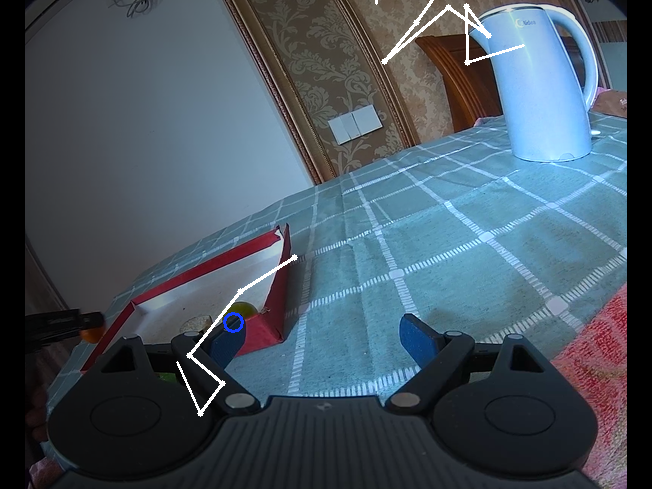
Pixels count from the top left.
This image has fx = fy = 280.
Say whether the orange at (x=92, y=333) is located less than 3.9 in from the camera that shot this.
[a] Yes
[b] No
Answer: b
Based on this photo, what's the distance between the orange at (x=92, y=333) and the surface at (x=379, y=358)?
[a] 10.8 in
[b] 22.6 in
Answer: a
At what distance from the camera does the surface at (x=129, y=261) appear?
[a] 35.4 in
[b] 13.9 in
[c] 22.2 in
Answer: a
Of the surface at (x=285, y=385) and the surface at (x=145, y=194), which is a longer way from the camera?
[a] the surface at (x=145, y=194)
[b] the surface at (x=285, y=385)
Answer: a
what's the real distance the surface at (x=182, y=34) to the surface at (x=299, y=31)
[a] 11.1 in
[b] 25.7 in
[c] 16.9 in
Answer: c
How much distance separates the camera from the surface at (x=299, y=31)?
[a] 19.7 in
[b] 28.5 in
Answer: b
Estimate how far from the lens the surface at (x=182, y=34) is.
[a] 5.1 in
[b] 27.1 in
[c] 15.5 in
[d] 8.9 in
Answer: b
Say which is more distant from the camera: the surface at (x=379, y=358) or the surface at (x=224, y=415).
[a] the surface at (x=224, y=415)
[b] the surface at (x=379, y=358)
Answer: b
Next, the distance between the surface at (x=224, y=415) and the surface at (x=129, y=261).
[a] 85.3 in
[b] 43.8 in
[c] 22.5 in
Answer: b
